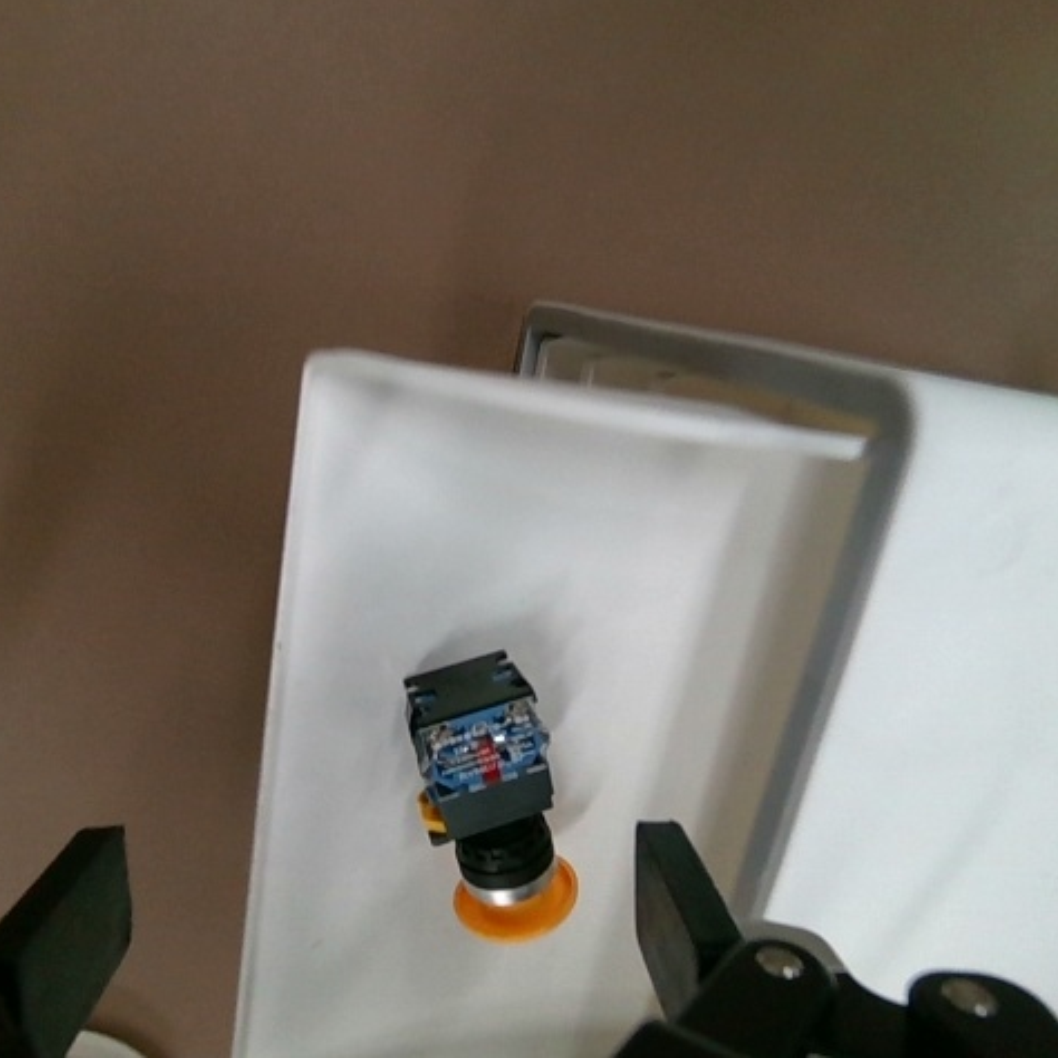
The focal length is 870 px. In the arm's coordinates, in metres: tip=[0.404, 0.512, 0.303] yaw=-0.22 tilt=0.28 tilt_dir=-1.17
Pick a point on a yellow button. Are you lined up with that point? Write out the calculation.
Yellow button: pixel (489, 802)
Spot straight below the gripper: (345, 636)
Offset right in the picture ~ 0.037 m
Offset up in the picture ~ -0.044 m
Picture right, in the arm's axes = (cos(yaw), sin(yaw)) = (cos(-0.22), sin(-0.22)) = (0.976, -0.218)
Picture up, in the arm's axes = (-sin(yaw), cos(yaw)) = (0.218, 0.976)
Move = offset right * picture right + offset up * picture up = 0.037 * (0.976, -0.218) + (-0.044) * (0.218, 0.976) = (0.027, -0.051) m
New position = tip + move = (0.404, 0.512) + (0.027, -0.051) = (0.431, 0.461) m
Distance to move = sqrt(0.027**2 + (-0.051)**2) = 0.058 m
Lined up (within 0.02 m)? 0.058 >= 0.02, so no
